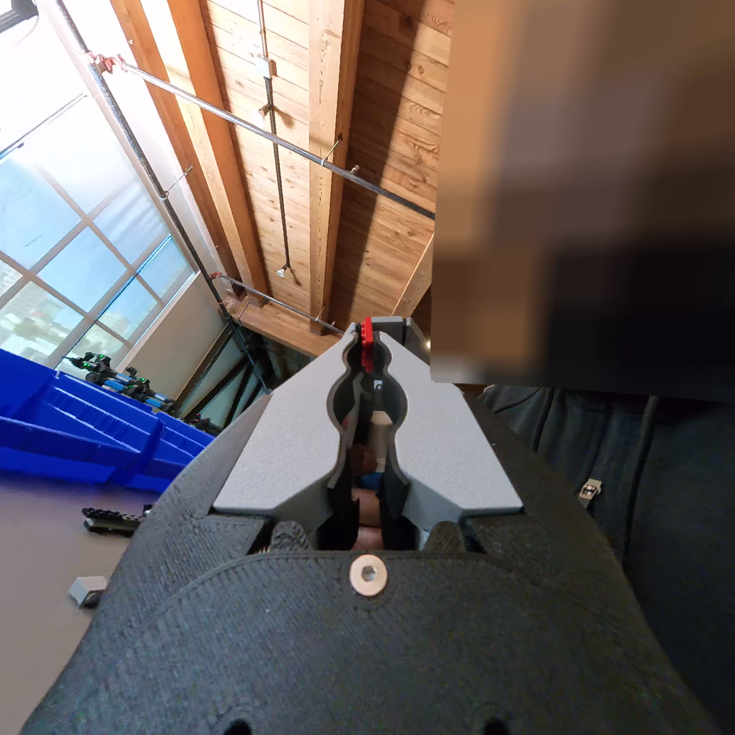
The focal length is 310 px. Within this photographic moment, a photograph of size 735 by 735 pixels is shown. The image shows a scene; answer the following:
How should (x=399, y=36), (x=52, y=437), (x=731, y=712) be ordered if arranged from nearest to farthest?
1. (x=731, y=712)
2. (x=52, y=437)
3. (x=399, y=36)

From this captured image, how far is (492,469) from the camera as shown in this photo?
0.072 metres

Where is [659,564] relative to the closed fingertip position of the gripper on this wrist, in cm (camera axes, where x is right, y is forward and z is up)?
(16.7, 2.5, -13.0)

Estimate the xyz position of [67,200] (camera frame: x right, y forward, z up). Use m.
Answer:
(-2.564, 2.640, 1.427)

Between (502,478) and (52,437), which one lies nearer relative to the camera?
(502,478)

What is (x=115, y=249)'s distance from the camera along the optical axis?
10.618ft

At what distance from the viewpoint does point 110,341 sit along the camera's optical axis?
12.209 feet

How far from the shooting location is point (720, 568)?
156mm

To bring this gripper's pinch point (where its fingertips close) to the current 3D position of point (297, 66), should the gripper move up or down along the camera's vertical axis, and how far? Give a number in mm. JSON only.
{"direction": "up", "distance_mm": 2224}

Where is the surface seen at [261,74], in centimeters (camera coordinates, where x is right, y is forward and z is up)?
(-84.2, 245.2, 232.7)

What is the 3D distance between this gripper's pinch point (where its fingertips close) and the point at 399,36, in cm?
271.0

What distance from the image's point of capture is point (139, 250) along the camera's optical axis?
3.546 metres

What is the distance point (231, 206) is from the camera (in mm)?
3568

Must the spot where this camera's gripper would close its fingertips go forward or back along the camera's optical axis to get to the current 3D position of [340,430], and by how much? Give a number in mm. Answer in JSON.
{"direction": "back", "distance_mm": 68}

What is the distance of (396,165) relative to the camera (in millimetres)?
2650

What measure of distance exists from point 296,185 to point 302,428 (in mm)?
3825

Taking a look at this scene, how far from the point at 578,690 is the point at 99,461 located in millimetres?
520

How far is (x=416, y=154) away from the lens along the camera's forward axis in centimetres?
250.0

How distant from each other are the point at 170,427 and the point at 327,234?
3006 mm

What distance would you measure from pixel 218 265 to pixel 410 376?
5.470 m

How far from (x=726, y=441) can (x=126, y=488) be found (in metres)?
0.638

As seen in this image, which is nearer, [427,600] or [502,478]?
[427,600]

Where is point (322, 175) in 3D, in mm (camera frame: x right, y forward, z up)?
(-385, 2664, 1658)

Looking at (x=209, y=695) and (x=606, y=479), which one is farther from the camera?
(x=606, y=479)

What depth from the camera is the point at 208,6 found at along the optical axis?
2188 millimetres

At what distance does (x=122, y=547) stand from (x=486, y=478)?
35.6 centimetres

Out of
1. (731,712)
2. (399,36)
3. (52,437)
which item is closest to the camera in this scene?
(731,712)
